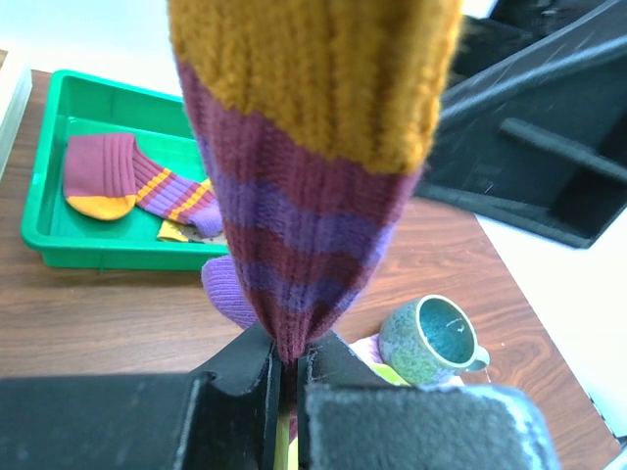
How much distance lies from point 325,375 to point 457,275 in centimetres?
64.7

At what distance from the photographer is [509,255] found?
826 millimetres

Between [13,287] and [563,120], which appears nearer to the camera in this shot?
[563,120]

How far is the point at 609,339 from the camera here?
676 millimetres

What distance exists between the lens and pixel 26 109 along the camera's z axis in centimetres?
45.5

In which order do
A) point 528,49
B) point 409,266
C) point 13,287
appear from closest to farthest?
point 528,49, point 13,287, point 409,266

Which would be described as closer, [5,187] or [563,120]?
[563,120]

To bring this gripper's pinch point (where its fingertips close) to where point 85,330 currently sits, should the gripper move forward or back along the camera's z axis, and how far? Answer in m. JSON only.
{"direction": "forward", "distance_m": 0.203}

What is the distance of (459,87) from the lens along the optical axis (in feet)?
0.286

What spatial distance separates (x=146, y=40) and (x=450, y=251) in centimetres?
60.3

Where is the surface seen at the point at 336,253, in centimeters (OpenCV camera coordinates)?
(0.3, 0.3, 6.5)

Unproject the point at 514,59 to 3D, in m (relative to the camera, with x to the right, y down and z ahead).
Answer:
(0.045, -0.041, 0.087)

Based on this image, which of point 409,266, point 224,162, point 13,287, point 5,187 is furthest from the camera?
point 409,266

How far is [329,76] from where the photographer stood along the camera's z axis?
4.7 centimetres

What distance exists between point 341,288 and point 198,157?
51.3 cm

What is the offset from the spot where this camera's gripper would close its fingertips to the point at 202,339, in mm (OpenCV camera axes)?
(-115, 81, 249)

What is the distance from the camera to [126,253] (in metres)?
0.355

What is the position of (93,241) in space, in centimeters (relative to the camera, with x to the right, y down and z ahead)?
(-20.2, 0.3, 33.9)

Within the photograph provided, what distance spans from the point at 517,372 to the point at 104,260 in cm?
60.7

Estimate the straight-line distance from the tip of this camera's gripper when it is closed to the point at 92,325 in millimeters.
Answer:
298

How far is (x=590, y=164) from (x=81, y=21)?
619 mm

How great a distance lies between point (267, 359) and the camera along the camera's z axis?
0.084 metres

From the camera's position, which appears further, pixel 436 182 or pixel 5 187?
pixel 5 187

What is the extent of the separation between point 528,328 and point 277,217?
75.2 centimetres

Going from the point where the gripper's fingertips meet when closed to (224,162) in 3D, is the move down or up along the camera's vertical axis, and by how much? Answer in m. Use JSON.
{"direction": "up", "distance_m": 0.036}

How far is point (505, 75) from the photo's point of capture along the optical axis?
0.280 feet

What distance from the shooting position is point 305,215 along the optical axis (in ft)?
0.202
